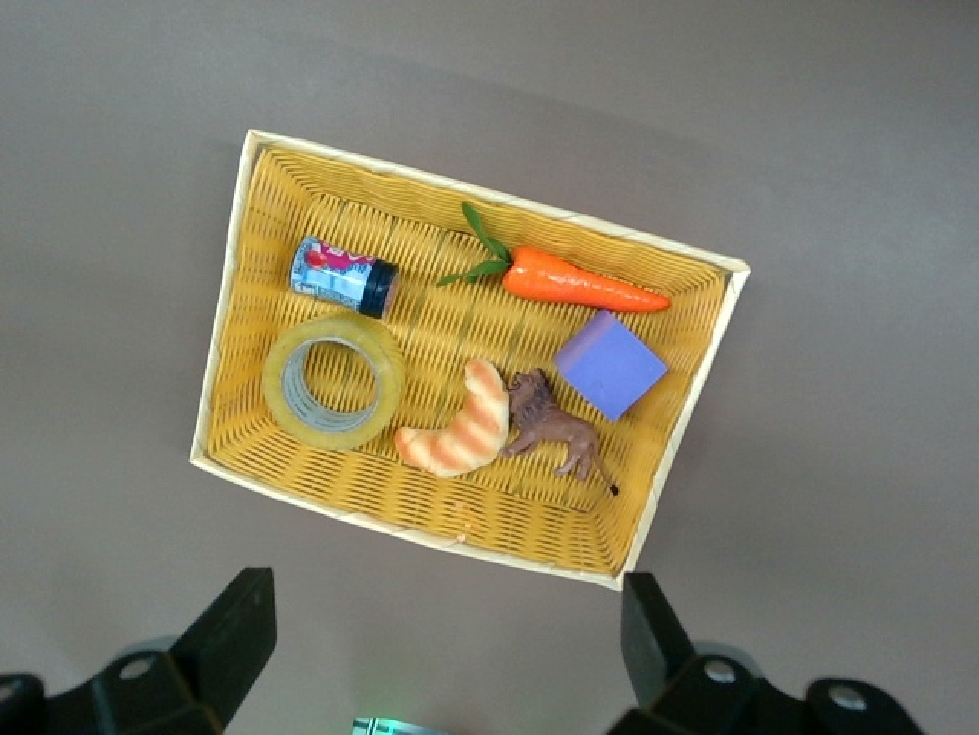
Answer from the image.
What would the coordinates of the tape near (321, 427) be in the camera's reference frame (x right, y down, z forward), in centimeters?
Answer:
(-14.4, 4.9, 49.6)
